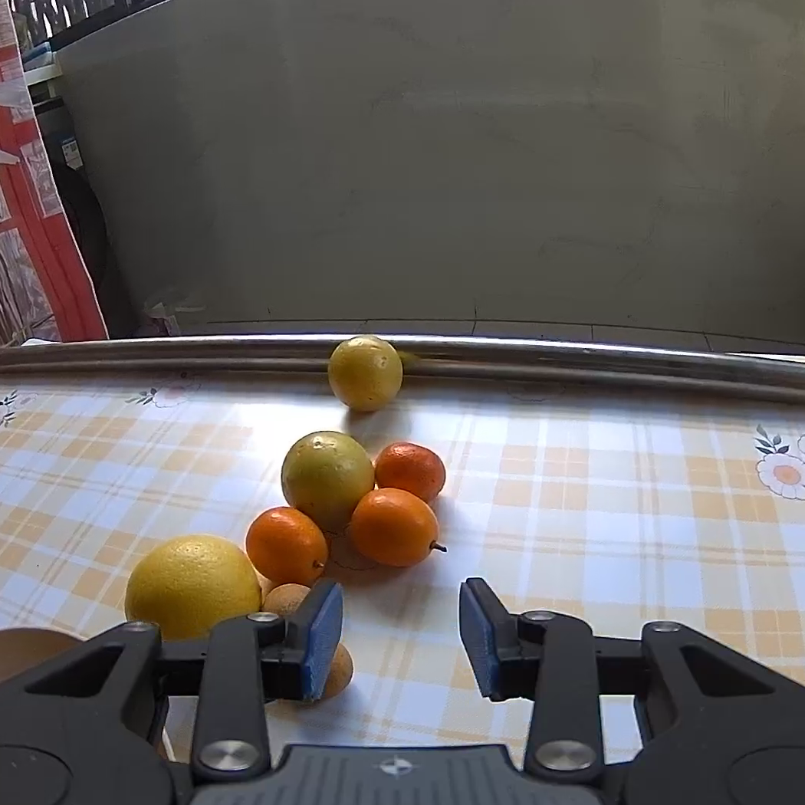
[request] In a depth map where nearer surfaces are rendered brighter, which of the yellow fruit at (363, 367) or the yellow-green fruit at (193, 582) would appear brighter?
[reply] the yellow-green fruit
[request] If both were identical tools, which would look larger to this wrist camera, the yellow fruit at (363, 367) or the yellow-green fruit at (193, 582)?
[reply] the yellow-green fruit
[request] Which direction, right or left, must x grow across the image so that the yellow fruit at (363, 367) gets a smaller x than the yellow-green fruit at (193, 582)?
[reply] left
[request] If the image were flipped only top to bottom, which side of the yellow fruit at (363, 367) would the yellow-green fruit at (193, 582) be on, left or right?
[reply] left
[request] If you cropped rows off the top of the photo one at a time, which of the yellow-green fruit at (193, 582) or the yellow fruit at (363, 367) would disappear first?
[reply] the yellow fruit
